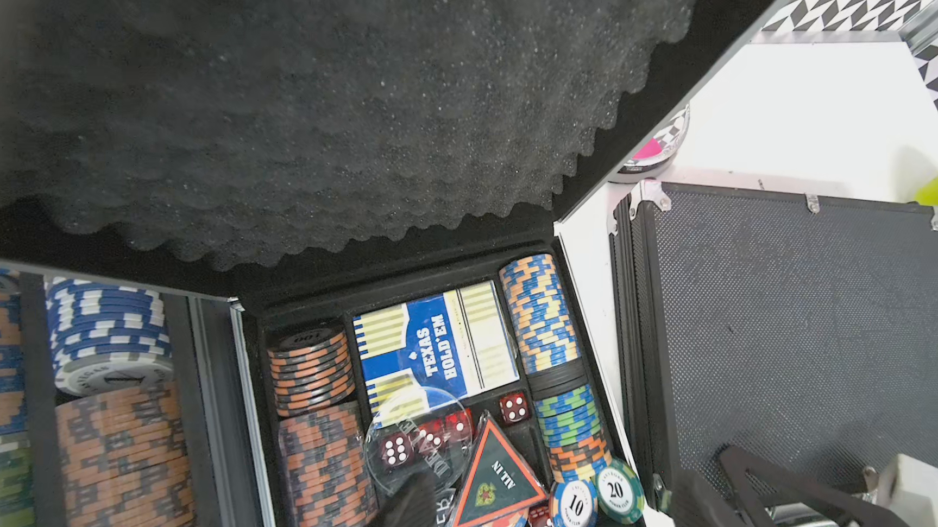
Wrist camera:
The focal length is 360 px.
1. Checking: how far is the black case at (820, 325) from my camera right now?
Options: 18.1 cm | 26.6 cm
26.6 cm
2. teleop check: sideways distance from claw to the black case at (820, 325)?
Options: left: 22.3 cm | right: 22.3 cm
right: 22.3 cm
